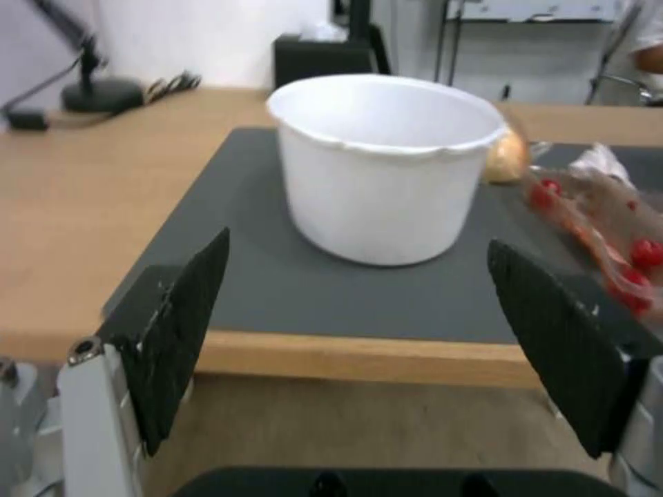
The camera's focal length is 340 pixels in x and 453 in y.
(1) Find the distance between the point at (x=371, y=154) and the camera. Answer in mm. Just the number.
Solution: 249
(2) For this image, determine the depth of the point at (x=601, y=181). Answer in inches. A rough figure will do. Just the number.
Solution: 16
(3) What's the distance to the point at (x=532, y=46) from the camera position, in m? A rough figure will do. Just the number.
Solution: 2.86
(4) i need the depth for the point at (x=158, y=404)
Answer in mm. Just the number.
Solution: 82
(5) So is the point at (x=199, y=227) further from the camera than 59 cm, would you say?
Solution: no
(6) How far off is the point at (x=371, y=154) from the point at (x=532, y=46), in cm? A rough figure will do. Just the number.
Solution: 335
